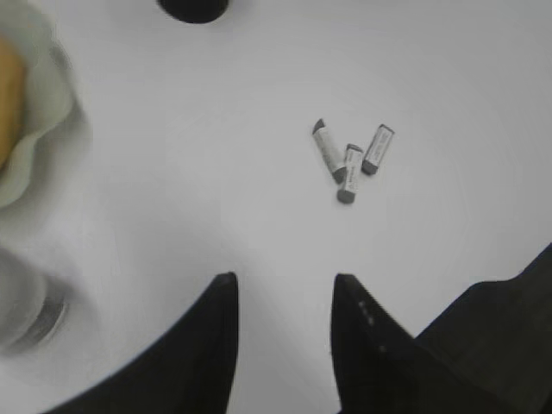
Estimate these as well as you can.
> How should I move, left or right, to get my gripper in line with the eraser seen at <384, 134>? Answer in JSON.
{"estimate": "right"}
> image from the wrist: is it up or down to get on the bottle seen at <33, 305>
Answer in JSON.
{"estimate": "down"}
> How far left or right should I steer the arm to line up with the bottle seen at <33, 305> in mm? Answer in JSON. Use signs: + is right.
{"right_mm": -130}
